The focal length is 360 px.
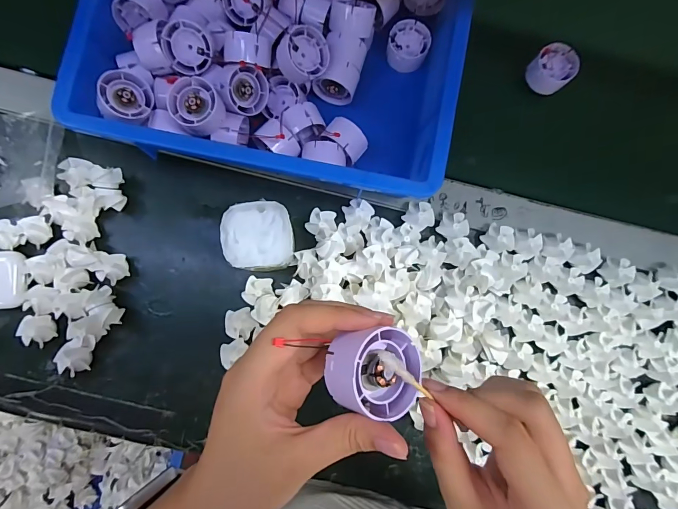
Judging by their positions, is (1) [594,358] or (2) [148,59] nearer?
(2) [148,59]

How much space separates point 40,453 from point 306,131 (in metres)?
0.60

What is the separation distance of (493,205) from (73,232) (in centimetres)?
46.0

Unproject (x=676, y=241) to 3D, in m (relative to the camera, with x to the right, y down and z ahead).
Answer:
(0.390, -0.015, 0.424)

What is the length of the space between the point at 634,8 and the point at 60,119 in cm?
81.8

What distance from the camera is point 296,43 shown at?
35.7cm

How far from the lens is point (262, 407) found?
0.588 feet

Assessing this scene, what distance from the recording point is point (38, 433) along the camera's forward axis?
1.763 ft

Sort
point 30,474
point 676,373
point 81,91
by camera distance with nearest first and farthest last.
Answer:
point 81,91
point 676,373
point 30,474

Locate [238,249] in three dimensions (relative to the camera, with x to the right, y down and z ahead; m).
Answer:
(-0.094, -0.004, 0.339)

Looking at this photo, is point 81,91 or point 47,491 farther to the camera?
point 47,491

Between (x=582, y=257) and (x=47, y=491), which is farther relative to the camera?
(x=47, y=491)

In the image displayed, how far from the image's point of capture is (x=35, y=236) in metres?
0.38

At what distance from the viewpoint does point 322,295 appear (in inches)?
13.76

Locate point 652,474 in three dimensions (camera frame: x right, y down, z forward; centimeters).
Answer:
(32.3, 22.7, 37.8)

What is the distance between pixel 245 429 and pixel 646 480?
1.440 ft

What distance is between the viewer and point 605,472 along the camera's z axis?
380 millimetres

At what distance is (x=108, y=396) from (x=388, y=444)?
1.146ft

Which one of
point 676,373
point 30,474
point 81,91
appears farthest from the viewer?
point 30,474

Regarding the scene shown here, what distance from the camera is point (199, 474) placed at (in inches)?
7.55

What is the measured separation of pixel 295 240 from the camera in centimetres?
40.4

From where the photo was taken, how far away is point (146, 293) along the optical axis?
1.285 feet

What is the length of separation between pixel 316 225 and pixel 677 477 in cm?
45.6
